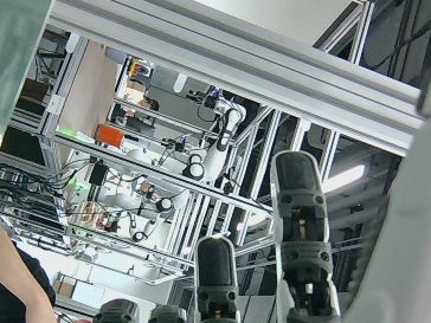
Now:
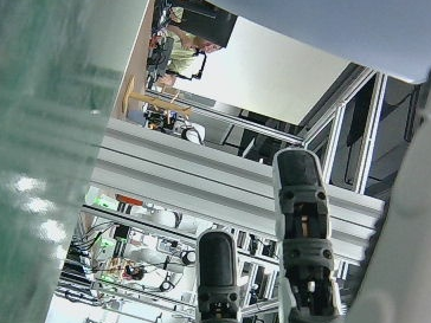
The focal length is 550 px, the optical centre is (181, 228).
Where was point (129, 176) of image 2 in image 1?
[111, 22]
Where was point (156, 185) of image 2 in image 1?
[136, 30]
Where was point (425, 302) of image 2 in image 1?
moved
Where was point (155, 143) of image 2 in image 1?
out of view
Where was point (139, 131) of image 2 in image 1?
out of view
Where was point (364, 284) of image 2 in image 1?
on the gripper
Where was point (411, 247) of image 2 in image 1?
moved
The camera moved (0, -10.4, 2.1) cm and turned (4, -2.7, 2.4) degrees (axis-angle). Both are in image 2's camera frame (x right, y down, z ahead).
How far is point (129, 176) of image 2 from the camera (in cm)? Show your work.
In image 1: (111, 22)
Lens distortion: small
Corrected for the turn = (111, 22) rotated by (-4, 2.7, -2.4) degrees = (131, 68)
Shift in y = 68 - 176 = -108 px
Pixels from centre = 68 - 228 = -160 px
Depth = (focal length × move down - pixels from centre × move ahead) / shift = (550 × (-10.4) - (-160) × 2.1) / (-108) = (-5720 - (-336)) / (-108) = -5384 / (-108) = 49.9 cm
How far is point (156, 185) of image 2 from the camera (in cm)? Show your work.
In image 1: (136, 30)
Lens distortion: small
Corrected for the turn = (136, 30) rotated by (-4, 2.7, -2.4) degrees = (155, 74)
Shift in y = 74 - 185 = -111 px
Pixels from centre = 74 - 228 = -154 px
Depth = (focal length × move down - pixels from centre × move ahead) / shift = (550 × (-10.4) - (-154) × 2.1) / (-111) = (-5720 - (-323.4)) / (-111) = -5396.6 / (-111) = 48.6 cm
